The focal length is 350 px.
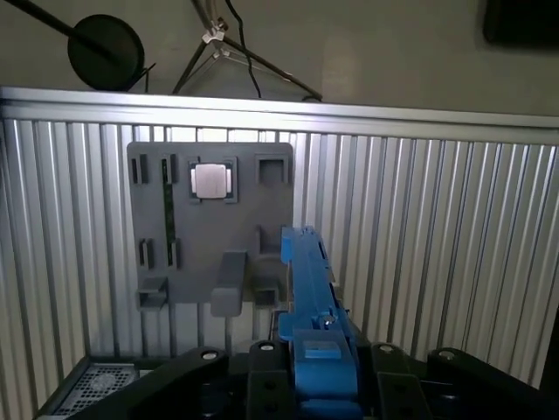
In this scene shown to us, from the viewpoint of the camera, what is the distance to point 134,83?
1100 millimetres

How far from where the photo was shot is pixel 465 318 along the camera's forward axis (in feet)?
1.681

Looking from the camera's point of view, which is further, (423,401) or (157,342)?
(157,342)

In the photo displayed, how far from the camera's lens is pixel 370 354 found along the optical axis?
0.360ft

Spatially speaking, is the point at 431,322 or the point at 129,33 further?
the point at 129,33

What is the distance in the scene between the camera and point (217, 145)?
433 mm

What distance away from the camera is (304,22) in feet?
3.817

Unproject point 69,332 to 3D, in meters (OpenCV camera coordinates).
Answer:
(-0.287, 0.161, 0.468)

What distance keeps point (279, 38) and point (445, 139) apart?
0.884 metres

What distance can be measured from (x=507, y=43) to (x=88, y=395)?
5.085ft

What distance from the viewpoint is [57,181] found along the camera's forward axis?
0.431 meters

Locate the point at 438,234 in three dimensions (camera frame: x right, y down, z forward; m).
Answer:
(0.224, 0.027, 0.483)

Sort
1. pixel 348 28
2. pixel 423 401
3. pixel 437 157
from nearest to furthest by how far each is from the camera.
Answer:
pixel 423 401
pixel 437 157
pixel 348 28

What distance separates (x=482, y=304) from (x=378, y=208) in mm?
224

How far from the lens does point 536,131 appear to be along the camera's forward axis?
0.463m

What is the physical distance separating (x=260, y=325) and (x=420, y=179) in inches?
11.80

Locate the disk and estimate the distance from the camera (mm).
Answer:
(210, 181), 428 mm

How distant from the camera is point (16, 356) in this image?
47.0 centimetres
